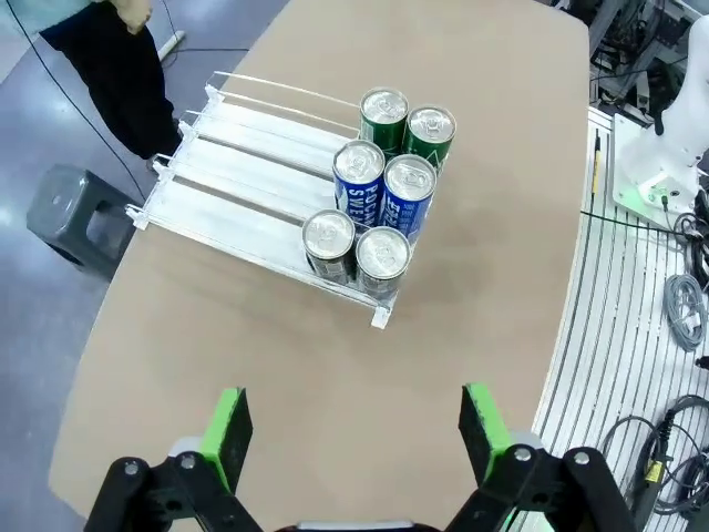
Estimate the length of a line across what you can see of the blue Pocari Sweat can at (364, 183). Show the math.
Actual size ≈ 4.8 cm
Edges: (335, 182), (384, 184)
Size in the image = √((384 − 335)² + (184 − 182)²) = 49 px
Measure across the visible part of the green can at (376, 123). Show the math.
Actual size ≈ 4.8 cm
Edges: (360, 123), (406, 123)
Size in the image = 406 − 360 = 46 px
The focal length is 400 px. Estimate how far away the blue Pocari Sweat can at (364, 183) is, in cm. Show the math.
Distance from the camera = focal length × actual size / size in the image = 400 × 4.8 / 49 = 39.2 cm
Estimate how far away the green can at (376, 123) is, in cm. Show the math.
Distance from the camera = focal length × actual size / size in the image = 400 × 4.8 / 46 = 41.7 cm
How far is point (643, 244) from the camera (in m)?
0.656
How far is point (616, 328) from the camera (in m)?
0.608
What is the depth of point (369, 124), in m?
0.404
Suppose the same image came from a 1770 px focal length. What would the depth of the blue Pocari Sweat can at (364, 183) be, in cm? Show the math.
Distance from the camera = focal length × actual size / size in the image = 1770 × 4.8 / 49 = 173.4 cm
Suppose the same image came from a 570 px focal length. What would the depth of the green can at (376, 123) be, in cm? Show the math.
Distance from the camera = focal length × actual size / size in the image = 570 × 4.8 / 46 = 59.5 cm
